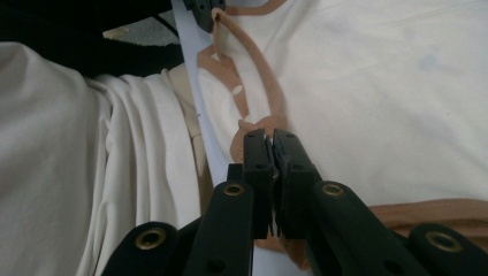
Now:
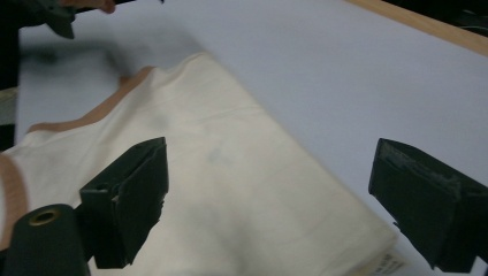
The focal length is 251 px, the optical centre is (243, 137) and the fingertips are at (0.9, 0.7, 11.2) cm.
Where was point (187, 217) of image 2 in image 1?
[410, 127]
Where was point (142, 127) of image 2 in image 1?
[318, 28]
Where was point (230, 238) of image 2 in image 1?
[480, 157]
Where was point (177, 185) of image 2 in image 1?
[386, 92]
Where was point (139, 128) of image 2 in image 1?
[315, 29]
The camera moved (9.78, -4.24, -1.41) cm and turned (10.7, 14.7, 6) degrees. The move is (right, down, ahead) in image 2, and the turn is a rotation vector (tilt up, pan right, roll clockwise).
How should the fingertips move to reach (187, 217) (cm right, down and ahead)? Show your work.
Same point in image 1: (410, 127)
Lens distortion: small
Corrected for the turn = (410, 127) rotated by (-10.7, -14.7, -6) degrees = (330, 160)
Parallax in x = 330 - 187 = 143 px
Pixels from centre = 330 - 243 = 87 px
Depth = (focal length * move right - pixels from centre * move ahead) / parallax = (251 * 9.78 - 87 * (-1.41)) / 143 = (2454.78 - (-122.67)) / 143 = 2577.45 / 143 = 18.0 cm
Right of the camera = (x - centre x) * depth / focal length = (187 - 243) * 18.0 / 251 = -4.0 cm
Down from the camera = (y - centre y) * depth / focal length = (217 - 137) * 18.0 / 251 = 5.7 cm
Offset = (right, down, depth) - fingertips = (-4.0, 5.7, 18.0) - (0.9, 0.7, 11.2) = (-4.9, 5.0, 6.8) cm
Between the fingers? no
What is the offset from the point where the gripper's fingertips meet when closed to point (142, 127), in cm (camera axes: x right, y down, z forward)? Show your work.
Same point in image 1: (318, 28)
Lens distortion: small
Corrected for the turn = (318, 28) rotated by (-10.7, -14.7, -6) degrees = (241, 80)
Parallax in x = 241 - 142 = 99 px
Pixels from centre = 241 - 243 = -2 px
Depth = (focal length * move right - pixels from centre * move ahead) / parallax = (251 * 9.78 - (-2) * (-1.41)) / 99 = (2454.78 - 2.82) / 99 = 2451.96 / 99 = 24.8 cm
Right of the camera = (x - centre x) * depth / focal length = (142 - 243) * 24.8 / 251 = -10.0 cm
Down from the camera = (y - centre y) * depth / focal length = (127 - 137) * 24.8 / 251 = -1.0 cm
Offset = (right, down, depth) - fingertips = (-10.0, -1.0, 24.8) - (0.9, 0.7, 11.2) = (-10.9, -1.7, 13.6) cm
Between the fingers? no
